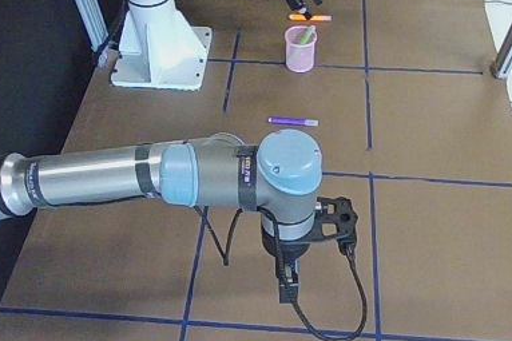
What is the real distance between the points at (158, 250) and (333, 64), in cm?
75.6
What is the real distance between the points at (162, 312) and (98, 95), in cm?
68.6
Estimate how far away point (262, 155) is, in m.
0.567
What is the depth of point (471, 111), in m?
1.367
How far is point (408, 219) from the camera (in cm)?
116.7
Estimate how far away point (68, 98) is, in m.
1.521
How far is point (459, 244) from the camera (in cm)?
112.7
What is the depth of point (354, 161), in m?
1.268
